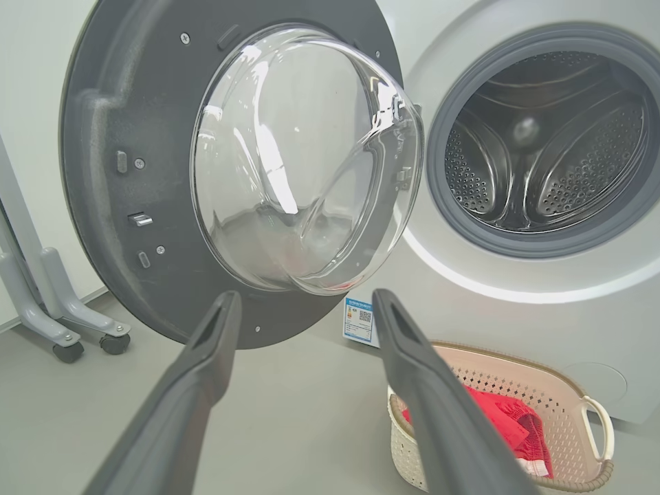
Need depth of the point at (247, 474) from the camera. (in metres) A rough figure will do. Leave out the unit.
0.44
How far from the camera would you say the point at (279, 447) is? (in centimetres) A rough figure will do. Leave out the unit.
48
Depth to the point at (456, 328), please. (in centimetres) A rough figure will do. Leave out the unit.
70
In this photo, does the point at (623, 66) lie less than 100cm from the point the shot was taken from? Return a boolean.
true
